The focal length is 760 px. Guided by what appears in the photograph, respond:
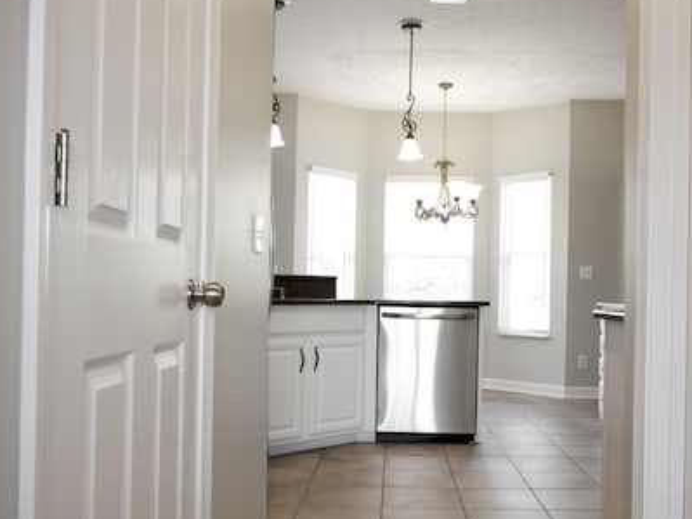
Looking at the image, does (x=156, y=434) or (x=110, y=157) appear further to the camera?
(x=156, y=434)

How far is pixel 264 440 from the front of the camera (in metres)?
2.60

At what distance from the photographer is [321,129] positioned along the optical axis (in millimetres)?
7442

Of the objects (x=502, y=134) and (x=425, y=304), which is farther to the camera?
(x=502, y=134)

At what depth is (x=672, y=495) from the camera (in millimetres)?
1599

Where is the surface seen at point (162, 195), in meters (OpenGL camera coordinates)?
(-0.33, 0.11, -1.40)

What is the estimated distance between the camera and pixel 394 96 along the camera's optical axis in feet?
23.9

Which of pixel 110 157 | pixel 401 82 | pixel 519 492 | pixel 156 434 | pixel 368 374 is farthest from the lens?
pixel 401 82

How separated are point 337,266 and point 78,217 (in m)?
6.57

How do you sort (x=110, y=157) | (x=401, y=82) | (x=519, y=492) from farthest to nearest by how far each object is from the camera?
(x=401, y=82), (x=519, y=492), (x=110, y=157)

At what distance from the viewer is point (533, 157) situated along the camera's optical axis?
7.36 metres

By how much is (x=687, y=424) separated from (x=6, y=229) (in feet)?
4.58

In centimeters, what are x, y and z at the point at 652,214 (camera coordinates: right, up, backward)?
(69, 10, -166)

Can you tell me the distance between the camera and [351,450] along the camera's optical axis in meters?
4.59

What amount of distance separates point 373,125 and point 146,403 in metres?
6.70

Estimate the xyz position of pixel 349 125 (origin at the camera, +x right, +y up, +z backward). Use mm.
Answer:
(42, 1338, -7674)

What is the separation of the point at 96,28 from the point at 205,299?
26.5 inches

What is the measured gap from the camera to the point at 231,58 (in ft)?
6.66

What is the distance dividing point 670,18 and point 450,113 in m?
6.18

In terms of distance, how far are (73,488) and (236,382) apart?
3.64 ft

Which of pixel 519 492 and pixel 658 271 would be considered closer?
pixel 658 271

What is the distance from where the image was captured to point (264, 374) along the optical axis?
257 centimetres

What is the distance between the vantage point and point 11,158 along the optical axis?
0.85 meters
